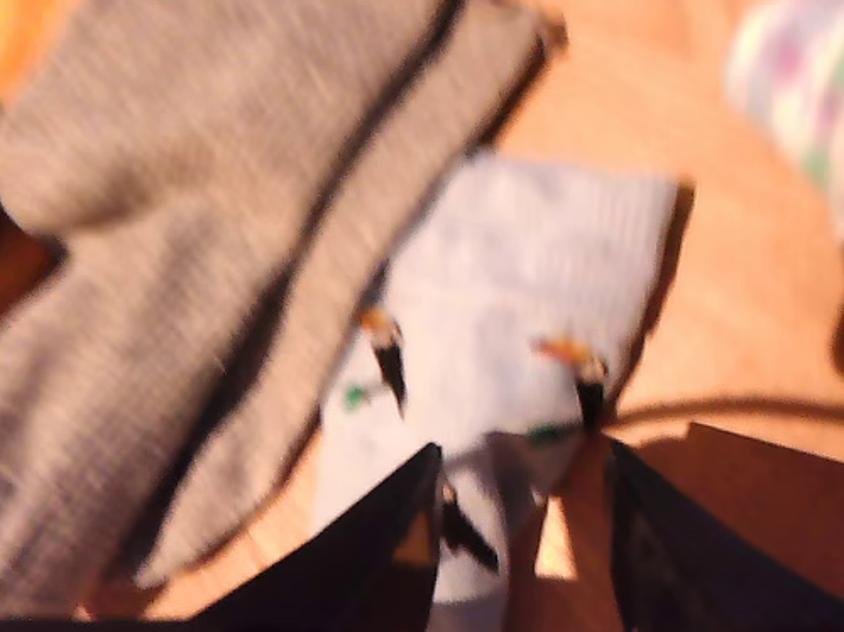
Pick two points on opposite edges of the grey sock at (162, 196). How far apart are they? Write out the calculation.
True size ~ 9.6 cm
Endpoints: (9, 101), (355, 316)
Size in pixels = sqrt((355 - 9)**2 + (316 - 101)**2) = 407 px
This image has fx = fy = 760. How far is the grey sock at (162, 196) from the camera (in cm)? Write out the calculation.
Depth = focal length * true size / size in pixels = 760 * 9.6 / 407 = 17.9 cm
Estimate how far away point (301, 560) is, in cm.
9.0
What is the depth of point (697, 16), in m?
0.17
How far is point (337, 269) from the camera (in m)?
0.17
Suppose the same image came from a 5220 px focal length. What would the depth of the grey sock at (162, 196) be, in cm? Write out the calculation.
Depth = focal length * true size / size in pixels = 5220 * 9.6 / 407 = 123.1 cm
